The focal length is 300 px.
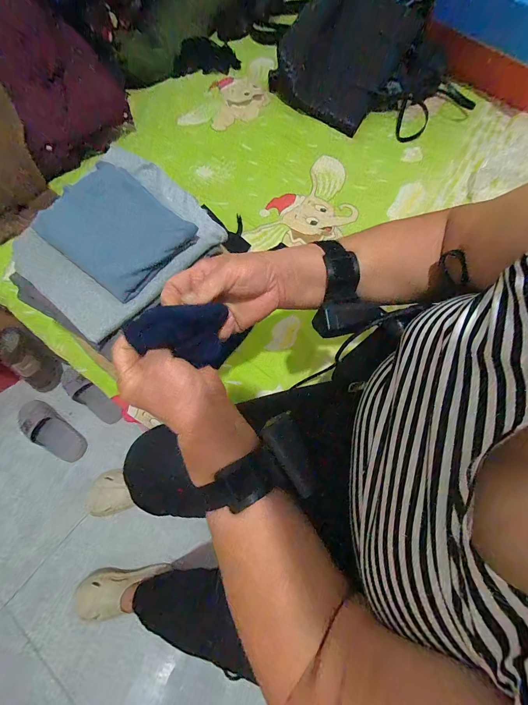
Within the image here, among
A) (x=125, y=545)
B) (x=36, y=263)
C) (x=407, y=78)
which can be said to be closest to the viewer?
(x=36, y=263)

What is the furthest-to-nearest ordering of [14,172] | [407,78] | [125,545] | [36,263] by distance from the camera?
[125,545], [407,78], [14,172], [36,263]

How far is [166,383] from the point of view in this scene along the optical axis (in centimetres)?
24.8

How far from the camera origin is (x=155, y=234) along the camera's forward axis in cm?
44.2

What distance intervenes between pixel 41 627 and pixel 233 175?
4.337 feet

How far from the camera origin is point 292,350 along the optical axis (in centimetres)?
55.3

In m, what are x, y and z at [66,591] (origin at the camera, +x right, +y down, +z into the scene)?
(-0.590, 0.711, 0.908)

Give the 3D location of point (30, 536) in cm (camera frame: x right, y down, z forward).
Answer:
(-73.3, 57.8, 95.8)

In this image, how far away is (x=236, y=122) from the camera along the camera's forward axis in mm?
798

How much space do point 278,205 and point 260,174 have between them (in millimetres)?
109

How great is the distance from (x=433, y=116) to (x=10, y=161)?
1059mm

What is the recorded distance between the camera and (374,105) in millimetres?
881

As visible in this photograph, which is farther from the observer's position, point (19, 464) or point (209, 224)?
point (19, 464)

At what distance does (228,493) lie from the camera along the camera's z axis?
246mm

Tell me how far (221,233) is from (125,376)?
322mm

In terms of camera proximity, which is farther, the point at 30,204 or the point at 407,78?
the point at 407,78

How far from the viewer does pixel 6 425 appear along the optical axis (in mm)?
1108

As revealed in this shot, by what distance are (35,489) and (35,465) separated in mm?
85

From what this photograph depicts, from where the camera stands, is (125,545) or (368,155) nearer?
(368,155)

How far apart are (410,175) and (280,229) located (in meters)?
0.36

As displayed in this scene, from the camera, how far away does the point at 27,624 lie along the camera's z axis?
33.32 inches

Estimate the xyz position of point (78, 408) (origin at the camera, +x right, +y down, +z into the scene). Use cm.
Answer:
(-65.9, 19.9, 108.1)

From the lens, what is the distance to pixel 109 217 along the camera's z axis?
17.84 inches
